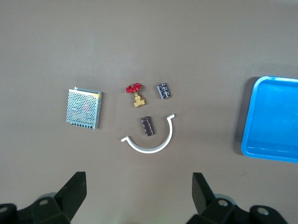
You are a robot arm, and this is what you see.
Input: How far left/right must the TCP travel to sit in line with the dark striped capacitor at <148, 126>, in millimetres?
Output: 2 right
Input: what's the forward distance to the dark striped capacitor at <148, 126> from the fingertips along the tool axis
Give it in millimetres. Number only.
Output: 436
